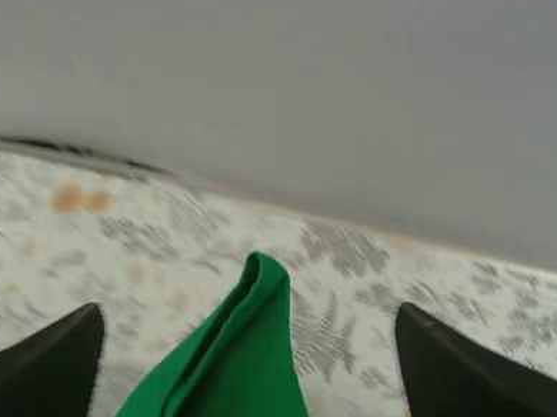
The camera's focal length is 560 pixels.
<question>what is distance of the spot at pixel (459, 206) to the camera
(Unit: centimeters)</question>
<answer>44cm</answer>
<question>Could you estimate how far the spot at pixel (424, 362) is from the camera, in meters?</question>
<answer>0.13m</answer>
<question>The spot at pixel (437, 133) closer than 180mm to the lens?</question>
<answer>no</answer>
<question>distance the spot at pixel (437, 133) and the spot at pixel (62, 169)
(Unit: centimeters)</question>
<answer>43cm</answer>
